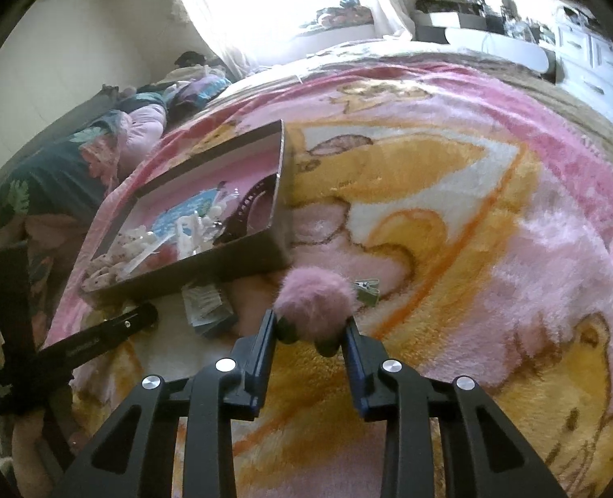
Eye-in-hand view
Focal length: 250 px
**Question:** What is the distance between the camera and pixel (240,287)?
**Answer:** 18.7cm

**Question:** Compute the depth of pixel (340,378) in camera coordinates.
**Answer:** 11.8cm

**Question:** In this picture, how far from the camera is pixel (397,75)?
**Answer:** 45.4cm

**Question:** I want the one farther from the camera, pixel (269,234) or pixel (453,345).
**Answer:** pixel (269,234)

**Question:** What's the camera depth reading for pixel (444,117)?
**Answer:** 26.5cm

